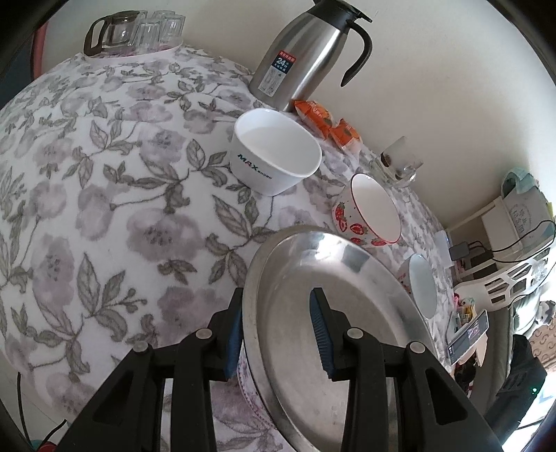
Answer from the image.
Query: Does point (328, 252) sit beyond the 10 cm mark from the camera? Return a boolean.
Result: True
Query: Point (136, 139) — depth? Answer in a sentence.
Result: It's roughly 20.5 cm from the lens.
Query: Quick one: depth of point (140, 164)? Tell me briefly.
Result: Around 19.8 cm.
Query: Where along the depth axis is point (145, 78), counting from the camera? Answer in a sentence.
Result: It's about 24.7 cm away.
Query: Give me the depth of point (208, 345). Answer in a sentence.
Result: It's about 7.0 cm away.
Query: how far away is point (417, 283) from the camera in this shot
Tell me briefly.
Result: 32.1 cm from the camera.
